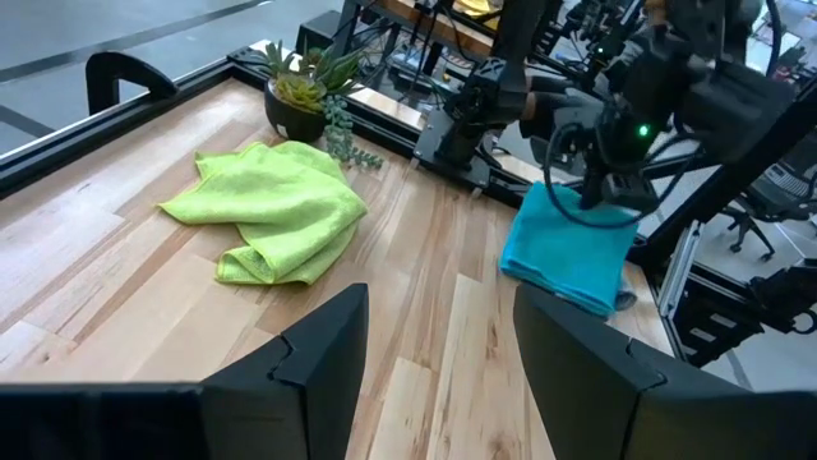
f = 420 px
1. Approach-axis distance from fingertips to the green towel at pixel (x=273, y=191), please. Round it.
about 34 centimeters
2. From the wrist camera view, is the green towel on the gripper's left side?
yes
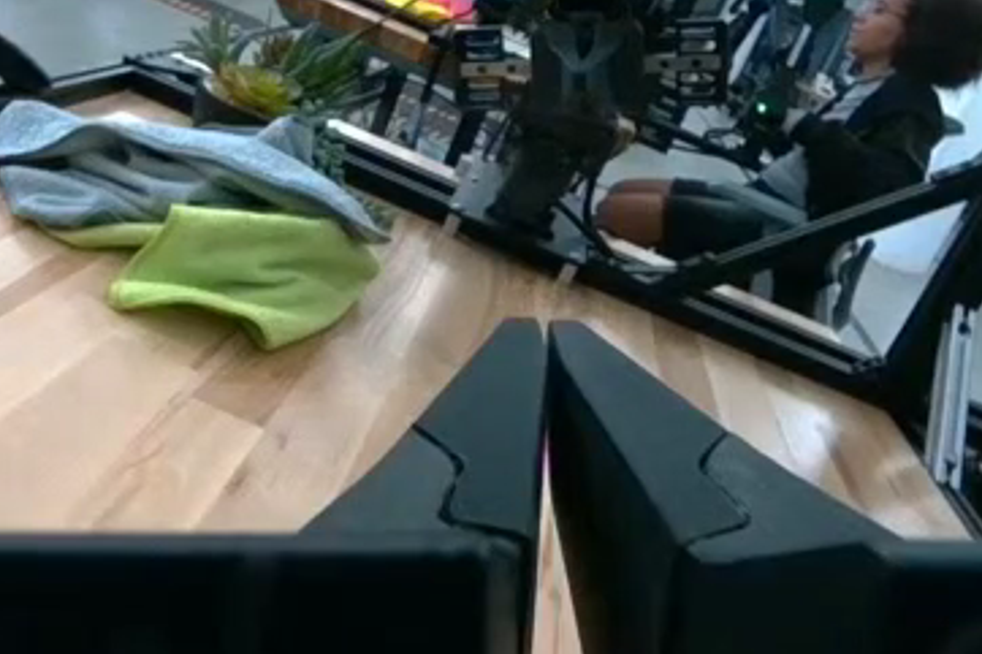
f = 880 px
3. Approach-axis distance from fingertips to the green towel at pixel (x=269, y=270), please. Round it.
about 37 centimeters
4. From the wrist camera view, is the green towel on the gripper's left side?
yes
